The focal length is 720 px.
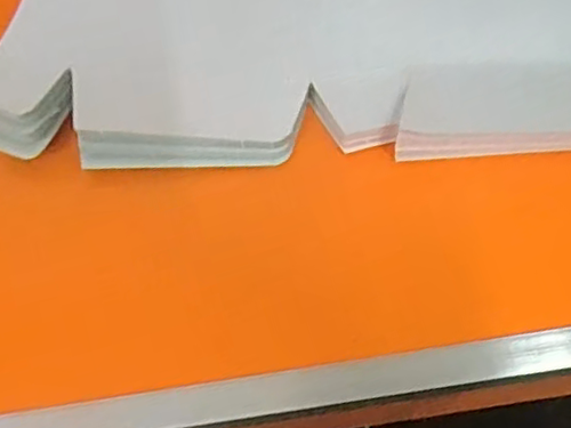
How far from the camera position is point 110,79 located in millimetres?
327

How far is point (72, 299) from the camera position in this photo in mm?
365

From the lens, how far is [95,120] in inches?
12.44

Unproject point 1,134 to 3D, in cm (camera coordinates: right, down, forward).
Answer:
(-12.4, -3.5, 31.9)

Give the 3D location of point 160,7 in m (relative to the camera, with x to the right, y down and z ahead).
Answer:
(-0.061, -0.101, 0.352)

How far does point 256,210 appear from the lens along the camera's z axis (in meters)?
0.370

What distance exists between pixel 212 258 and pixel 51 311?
8.4 centimetres

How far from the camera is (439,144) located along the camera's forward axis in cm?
30.9

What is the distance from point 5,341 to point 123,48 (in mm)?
154

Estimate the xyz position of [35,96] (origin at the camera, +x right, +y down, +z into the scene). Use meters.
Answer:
(-0.109, -0.051, 0.317)

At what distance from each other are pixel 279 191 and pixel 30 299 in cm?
13.5

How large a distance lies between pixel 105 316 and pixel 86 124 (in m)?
0.106

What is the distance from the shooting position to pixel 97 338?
367 mm

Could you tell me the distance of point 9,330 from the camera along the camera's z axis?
1.175ft

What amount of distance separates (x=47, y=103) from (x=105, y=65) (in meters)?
0.031

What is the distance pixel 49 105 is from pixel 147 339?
5.01 inches

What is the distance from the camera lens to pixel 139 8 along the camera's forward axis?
1.144 ft

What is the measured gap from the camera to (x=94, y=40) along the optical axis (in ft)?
1.097
